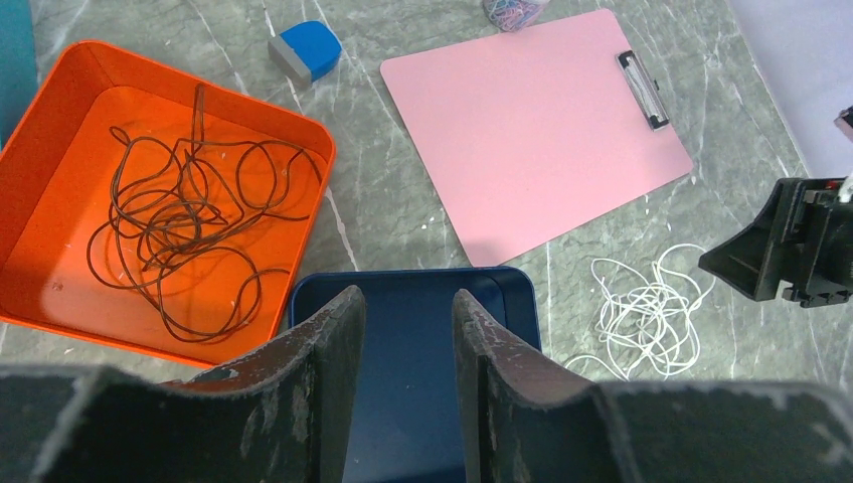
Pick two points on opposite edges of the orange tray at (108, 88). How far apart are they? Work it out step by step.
Actual span ≈ 19.3 cm
Opposite edges: (103, 343), (195, 78)
Apparent span = √((195 − 103)² + (343 − 78)²) = 281 px
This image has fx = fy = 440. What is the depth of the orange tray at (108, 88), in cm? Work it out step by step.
Depth = focal length × actual span ÷ apparent span = 440 × 19.3 ÷ 281 = 30.2 cm
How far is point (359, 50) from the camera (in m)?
0.405
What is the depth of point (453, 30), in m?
0.441
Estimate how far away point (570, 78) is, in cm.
47.3
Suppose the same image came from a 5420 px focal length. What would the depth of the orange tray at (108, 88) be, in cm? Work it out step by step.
Depth = focal length × actual span ÷ apparent span = 5420 × 19.3 ÷ 281 = 372.3 cm
